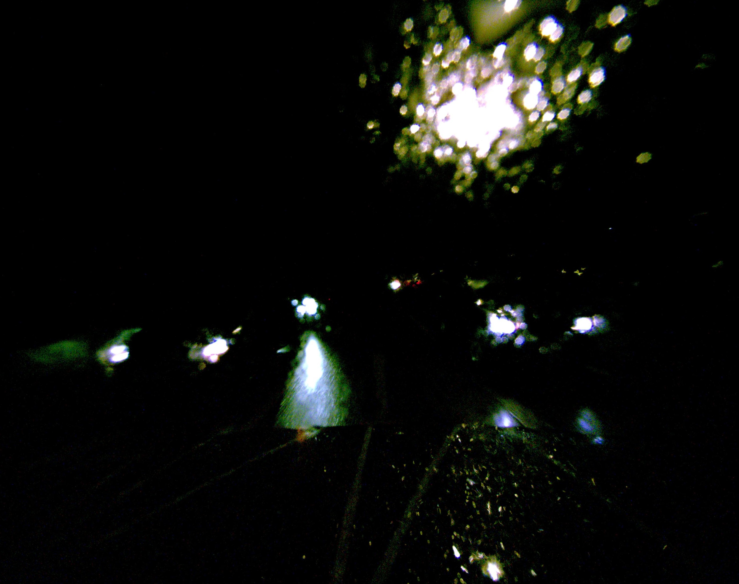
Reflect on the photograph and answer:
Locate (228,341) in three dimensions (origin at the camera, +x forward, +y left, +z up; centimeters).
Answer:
(388, 213, -70)

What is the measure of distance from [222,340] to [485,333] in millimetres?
4348

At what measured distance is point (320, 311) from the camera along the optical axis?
38.4 feet

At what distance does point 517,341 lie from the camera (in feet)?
14.6

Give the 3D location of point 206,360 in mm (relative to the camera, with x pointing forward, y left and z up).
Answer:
(3733, 2360, -941)

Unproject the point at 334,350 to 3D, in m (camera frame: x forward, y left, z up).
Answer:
(7.04, 0.99, -1.52)

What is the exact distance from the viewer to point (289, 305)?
6673mm

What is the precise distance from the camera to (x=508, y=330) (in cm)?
452

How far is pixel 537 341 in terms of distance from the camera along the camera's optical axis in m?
4.39

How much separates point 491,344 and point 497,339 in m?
0.14

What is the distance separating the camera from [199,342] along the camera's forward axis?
12.3ft

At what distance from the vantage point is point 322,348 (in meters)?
7.42

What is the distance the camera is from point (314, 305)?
11.0 metres

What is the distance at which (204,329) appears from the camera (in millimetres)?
4165
